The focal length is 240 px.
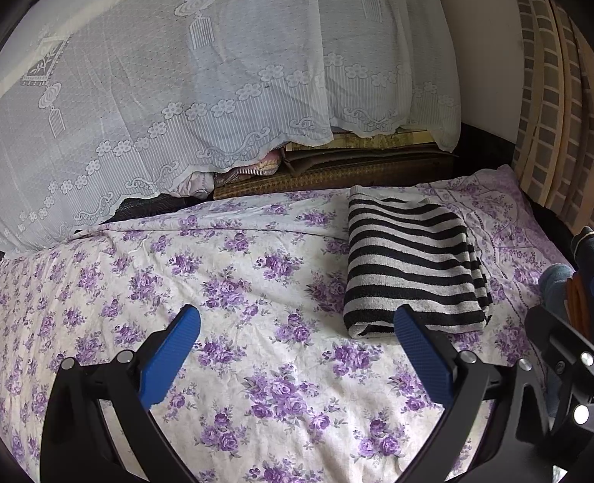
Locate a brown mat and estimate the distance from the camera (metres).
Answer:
[338,170], 0.547 metres

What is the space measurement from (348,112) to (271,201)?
26.0cm

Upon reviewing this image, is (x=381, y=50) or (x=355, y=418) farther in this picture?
(x=381, y=50)

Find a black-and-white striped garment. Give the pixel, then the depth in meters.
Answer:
[409, 264], 0.269 meters

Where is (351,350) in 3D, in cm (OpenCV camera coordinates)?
(6.1, 12.2, 24.2)

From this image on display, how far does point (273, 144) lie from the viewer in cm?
48.2

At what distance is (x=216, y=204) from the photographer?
1.573 ft

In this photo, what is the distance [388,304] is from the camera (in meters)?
0.23

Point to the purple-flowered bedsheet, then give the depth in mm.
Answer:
(231,297), 316 mm

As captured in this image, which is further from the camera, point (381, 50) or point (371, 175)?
point (371, 175)

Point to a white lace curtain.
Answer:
(165,85)

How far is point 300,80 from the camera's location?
1.296 feet

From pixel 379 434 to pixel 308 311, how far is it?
0.17 meters

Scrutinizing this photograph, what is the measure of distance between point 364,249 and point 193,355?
247mm

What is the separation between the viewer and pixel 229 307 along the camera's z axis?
0.992 feet

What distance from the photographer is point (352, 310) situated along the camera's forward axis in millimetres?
245

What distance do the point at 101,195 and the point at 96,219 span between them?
7.7 cm

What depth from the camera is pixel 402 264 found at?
10.50 inches

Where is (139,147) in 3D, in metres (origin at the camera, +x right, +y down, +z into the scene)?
(-0.375, -0.223, 0.440)

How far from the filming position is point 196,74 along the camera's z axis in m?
0.37

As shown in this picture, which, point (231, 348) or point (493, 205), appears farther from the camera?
point (493, 205)
